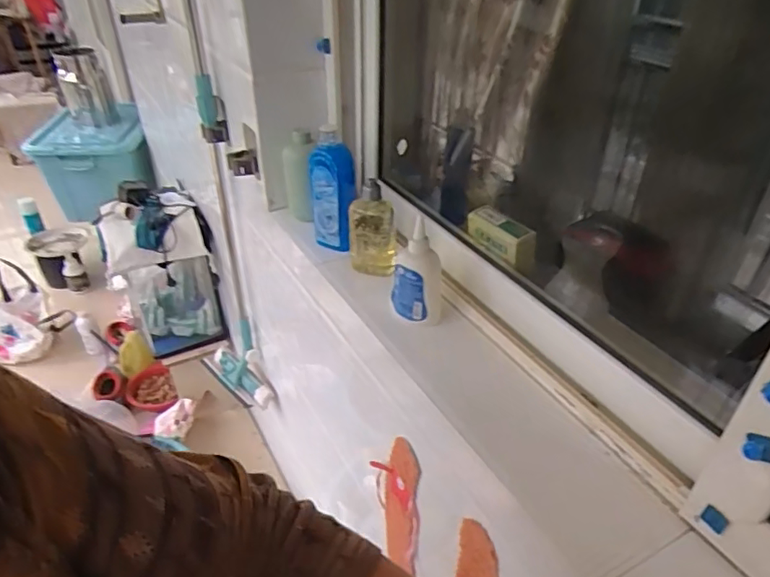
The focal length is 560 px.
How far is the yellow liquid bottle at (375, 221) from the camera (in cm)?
83.3
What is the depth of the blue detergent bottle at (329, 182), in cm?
87.1
